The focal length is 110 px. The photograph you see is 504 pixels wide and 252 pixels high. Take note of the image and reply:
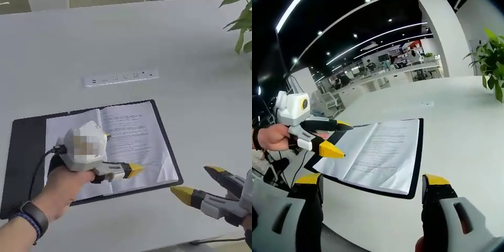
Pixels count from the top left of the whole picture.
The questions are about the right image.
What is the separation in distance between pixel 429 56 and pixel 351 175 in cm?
534.8

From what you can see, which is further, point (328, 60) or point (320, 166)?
point (328, 60)

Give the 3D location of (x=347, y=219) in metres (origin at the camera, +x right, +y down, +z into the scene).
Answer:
(-0.064, 0.212, 0.177)

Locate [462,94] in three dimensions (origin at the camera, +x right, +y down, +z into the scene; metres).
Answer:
(0.482, -0.181, 0.478)

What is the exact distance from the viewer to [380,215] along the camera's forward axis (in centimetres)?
17.3

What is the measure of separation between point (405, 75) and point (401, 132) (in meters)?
2.183

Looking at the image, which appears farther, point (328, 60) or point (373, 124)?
point (328, 60)

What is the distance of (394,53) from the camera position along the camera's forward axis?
167.36 inches

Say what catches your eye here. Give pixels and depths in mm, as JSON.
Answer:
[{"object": "folder", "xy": [379, 152], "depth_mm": 337}]

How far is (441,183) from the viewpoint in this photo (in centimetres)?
10.3

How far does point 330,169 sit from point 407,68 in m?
2.882

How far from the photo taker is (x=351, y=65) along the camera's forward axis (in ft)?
15.724

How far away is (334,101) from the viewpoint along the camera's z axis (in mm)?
3144

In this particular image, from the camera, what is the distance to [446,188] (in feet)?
0.295

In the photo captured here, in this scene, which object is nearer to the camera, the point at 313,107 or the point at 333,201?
the point at 333,201

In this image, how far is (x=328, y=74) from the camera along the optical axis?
14.789ft

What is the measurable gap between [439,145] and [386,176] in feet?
0.560

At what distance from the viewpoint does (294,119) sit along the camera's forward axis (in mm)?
179
